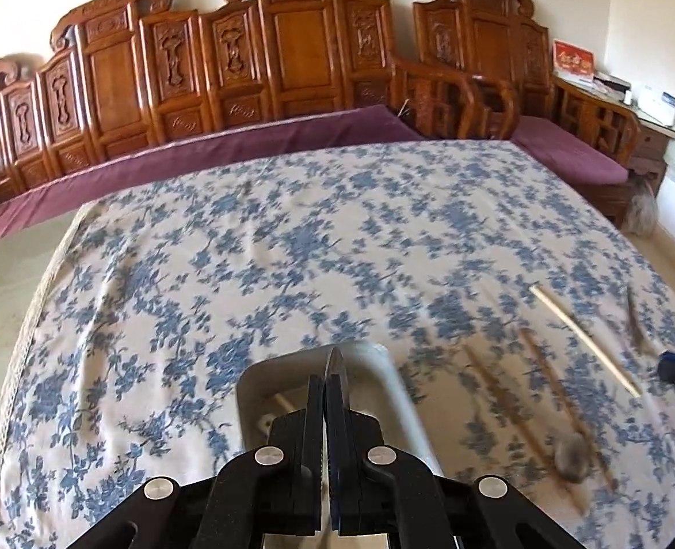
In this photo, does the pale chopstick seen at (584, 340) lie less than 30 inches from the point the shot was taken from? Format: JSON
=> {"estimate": true}
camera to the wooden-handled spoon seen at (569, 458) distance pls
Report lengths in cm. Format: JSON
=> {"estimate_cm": 23.7}
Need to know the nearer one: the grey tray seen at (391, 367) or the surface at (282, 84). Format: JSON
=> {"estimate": "grey tray seen at (391, 367)"}
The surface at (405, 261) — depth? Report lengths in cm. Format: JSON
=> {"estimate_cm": 43.3}
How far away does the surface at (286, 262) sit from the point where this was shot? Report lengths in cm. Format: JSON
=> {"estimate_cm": 43.6}
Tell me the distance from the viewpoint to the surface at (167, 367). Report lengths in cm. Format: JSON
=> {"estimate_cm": 32.1}
